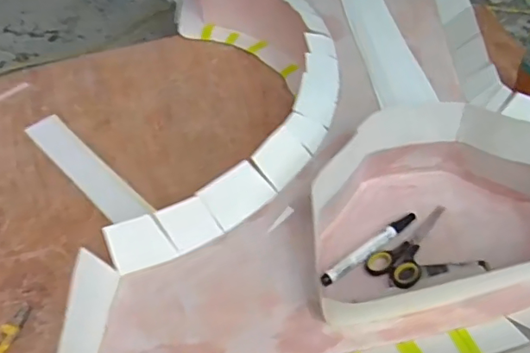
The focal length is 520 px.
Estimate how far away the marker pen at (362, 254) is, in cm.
62.0
